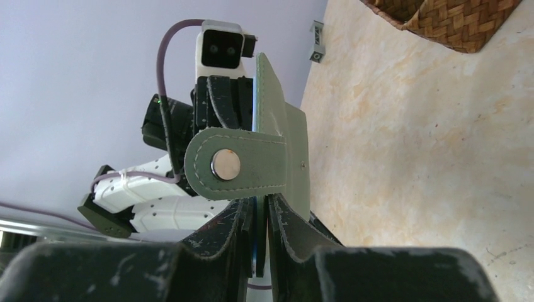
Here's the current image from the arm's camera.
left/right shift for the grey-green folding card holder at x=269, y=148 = Right 0.5 cm
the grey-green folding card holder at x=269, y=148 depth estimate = 12.2 cm
